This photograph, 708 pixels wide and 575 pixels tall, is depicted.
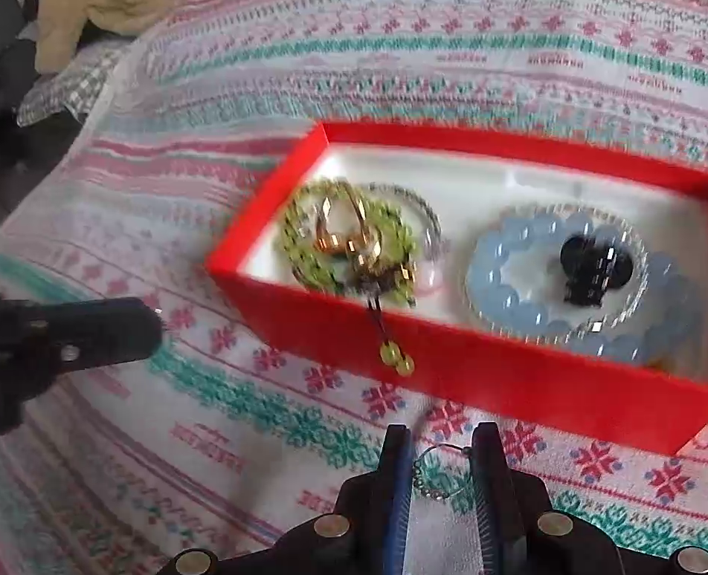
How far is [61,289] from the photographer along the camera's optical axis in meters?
0.25

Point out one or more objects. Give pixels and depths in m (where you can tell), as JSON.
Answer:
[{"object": "pale blue bead bracelet", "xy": [516, 283]}, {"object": "ring", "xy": [438, 472]}, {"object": "red jewelry box", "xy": [509, 384], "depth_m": 0.132}]

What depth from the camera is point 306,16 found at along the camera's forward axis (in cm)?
41.8

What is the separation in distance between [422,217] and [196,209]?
0.15m

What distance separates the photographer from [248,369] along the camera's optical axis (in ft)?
0.66

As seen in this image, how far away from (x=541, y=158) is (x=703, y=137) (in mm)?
150

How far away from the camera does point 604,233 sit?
140 millimetres

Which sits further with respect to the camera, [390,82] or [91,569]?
[390,82]

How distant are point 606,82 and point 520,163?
0.508 ft

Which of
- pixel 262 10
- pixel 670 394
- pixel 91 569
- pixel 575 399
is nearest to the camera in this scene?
pixel 670 394

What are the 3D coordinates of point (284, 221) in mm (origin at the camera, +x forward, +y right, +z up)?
(190, -29, 27)

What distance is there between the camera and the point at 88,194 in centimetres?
32.3

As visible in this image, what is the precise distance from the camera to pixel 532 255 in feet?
0.49

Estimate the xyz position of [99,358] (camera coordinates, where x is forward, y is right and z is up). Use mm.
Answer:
(134, -86, -21)

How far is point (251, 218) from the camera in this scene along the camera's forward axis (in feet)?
0.59

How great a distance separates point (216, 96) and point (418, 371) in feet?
1.02

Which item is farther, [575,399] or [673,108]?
[673,108]

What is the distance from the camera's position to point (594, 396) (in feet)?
0.38
